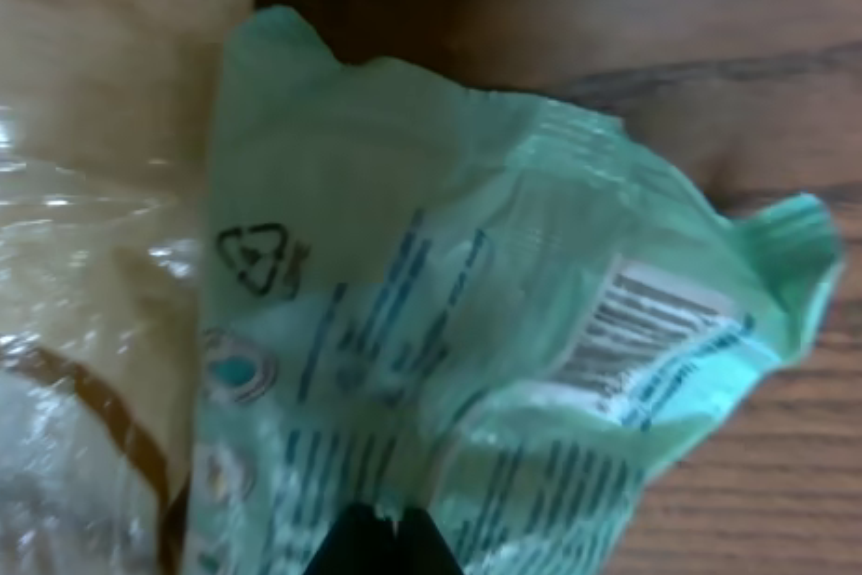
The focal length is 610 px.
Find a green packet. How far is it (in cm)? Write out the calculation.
Pixel: (498, 317)
Endpoints: (204, 328), (772, 371)
Size in pixels = √((772 - 204)² + (371 - 328)²) = 570 px
Physical size ≈ 7.4 cm
Distance = focal length · physical size / size in pixels = 610 · 7.4 / 570 = 7.9 cm
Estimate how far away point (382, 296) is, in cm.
7.5
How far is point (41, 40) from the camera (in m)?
0.069
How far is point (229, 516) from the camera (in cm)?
9.3
